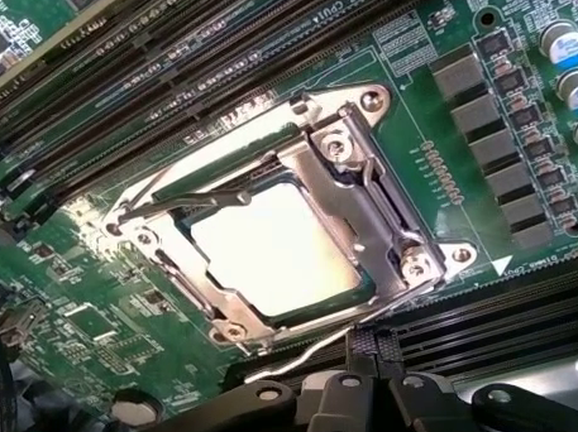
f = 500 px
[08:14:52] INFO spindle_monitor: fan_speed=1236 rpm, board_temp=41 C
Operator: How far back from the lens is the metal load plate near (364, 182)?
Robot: About 5.2 inches
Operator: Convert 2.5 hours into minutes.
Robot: 150 minutes
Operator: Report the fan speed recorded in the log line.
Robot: 1236 rpm
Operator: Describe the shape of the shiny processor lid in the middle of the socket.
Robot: It is roughly square with rounded corners.
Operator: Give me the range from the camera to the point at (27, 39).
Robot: About 5.2 inches
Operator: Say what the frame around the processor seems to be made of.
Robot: Shiny metal
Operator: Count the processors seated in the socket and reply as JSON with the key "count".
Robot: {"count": 1}
